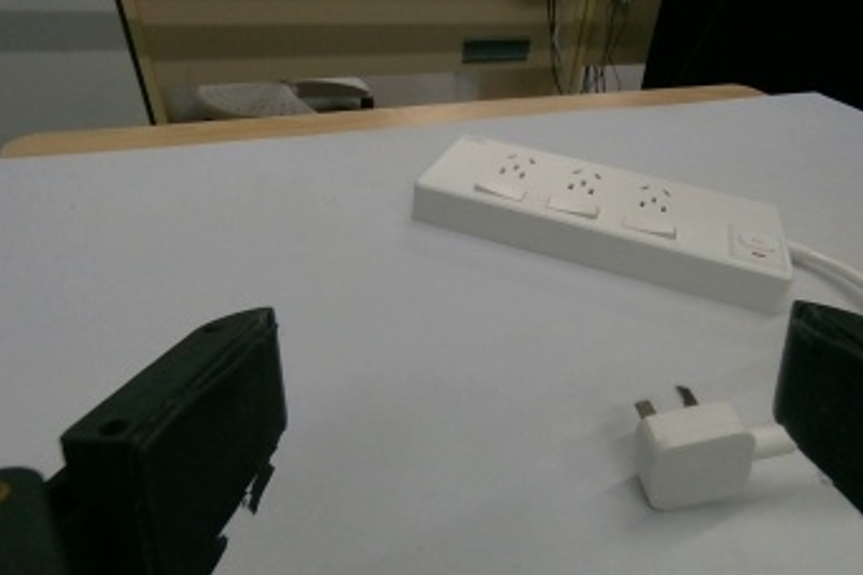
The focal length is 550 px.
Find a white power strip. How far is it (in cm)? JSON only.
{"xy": [692, 238], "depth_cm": 30.1}
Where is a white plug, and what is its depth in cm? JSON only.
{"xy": [700, 452], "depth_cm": 18.1}
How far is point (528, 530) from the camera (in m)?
0.186
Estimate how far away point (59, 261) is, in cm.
27.7
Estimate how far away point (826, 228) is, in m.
0.379
